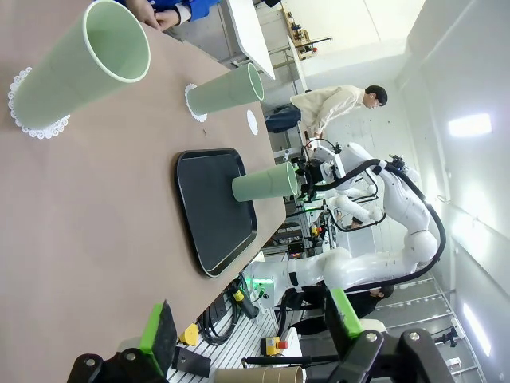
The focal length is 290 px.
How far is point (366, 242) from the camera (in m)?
2.481
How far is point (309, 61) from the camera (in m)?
3.995
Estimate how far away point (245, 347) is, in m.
0.933
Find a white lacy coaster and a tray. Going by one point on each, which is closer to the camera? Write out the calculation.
White lacy coaster: at (52, 131), depth ≈ 28.2 cm
Tray: at (220, 223), depth ≈ 65.8 cm
Depths: 28.2 < 65.8
Closer to the camera: white lacy coaster
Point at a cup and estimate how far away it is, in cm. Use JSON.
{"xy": [84, 64], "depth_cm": 18.1}
